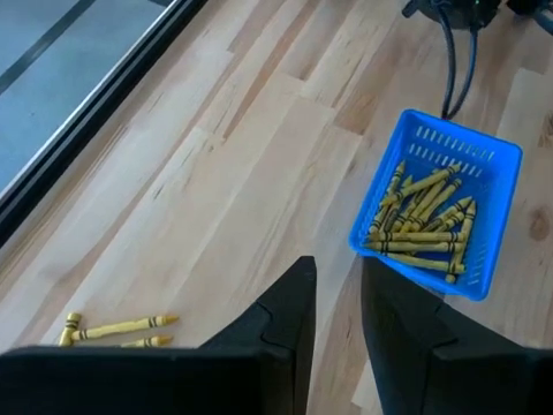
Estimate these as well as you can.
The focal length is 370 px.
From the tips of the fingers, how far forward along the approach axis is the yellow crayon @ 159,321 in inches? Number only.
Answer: 7.1
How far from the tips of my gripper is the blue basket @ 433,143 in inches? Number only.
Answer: 11.6
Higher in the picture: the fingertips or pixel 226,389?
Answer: the fingertips
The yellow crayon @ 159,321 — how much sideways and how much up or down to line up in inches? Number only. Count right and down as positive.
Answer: -5.6, 5.9
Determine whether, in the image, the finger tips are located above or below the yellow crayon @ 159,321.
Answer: above
